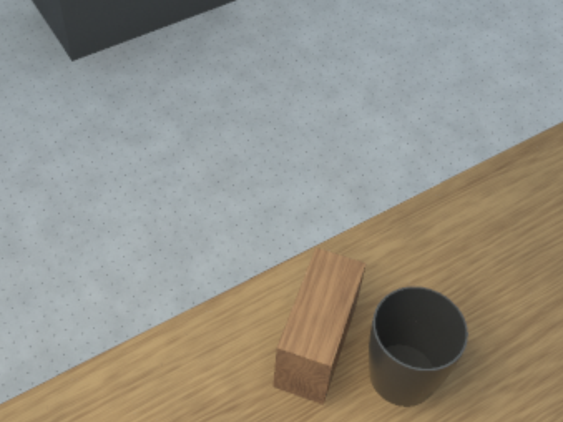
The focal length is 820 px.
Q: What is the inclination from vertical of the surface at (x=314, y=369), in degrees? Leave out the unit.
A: 1
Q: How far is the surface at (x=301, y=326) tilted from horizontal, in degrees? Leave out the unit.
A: 0
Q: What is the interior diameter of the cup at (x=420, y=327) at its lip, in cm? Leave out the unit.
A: 9
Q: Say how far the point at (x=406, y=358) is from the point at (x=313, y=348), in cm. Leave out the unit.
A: 14
